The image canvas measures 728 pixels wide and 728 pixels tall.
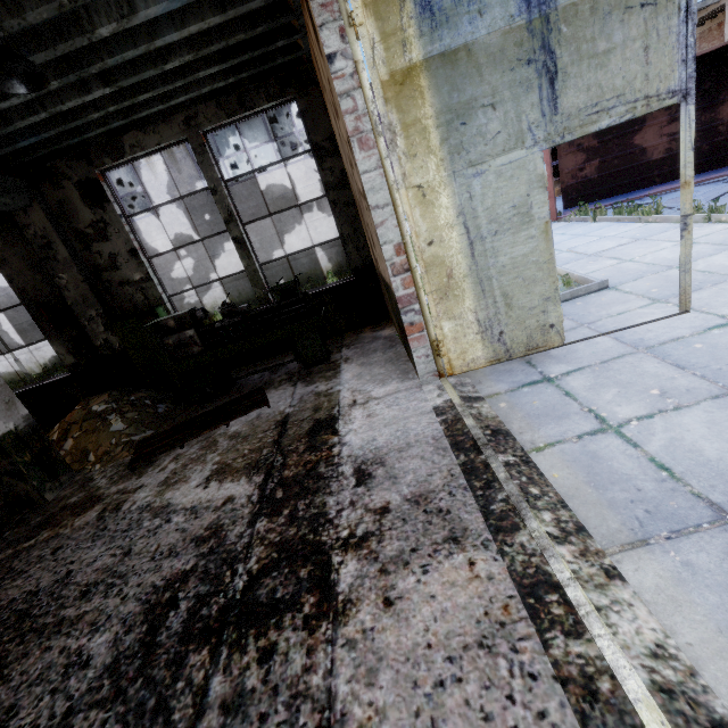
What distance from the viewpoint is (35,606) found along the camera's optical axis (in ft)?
10.2

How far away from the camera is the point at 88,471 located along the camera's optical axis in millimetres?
5324

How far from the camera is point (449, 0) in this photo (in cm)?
307

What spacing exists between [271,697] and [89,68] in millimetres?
6191

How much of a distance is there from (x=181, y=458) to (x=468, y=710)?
13.9 feet

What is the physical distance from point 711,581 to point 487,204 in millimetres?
3316

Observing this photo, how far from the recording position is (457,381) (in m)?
4.39

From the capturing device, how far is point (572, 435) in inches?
121

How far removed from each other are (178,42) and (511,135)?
13.8 ft

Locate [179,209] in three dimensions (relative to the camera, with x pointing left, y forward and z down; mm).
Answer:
(7927, 15609, -6610)

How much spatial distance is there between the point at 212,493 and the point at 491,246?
392cm

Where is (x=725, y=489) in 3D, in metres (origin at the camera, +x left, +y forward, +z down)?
(-2.24, 2.25, 0.78)

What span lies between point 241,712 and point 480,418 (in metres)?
2.77

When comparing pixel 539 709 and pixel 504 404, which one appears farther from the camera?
pixel 504 404

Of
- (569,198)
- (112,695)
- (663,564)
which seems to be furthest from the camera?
(569,198)

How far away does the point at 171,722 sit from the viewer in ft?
6.42

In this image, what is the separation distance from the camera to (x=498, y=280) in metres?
3.96

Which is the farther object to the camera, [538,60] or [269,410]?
[269,410]

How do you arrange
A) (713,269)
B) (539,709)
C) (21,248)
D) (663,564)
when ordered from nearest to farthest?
1. (539,709)
2. (663,564)
3. (713,269)
4. (21,248)

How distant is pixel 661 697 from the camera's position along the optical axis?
1485 mm

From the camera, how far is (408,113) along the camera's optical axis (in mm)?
3396

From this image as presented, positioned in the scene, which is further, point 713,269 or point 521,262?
point 713,269

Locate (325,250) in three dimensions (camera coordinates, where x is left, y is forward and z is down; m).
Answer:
(1.73, 16.52, -5.14)
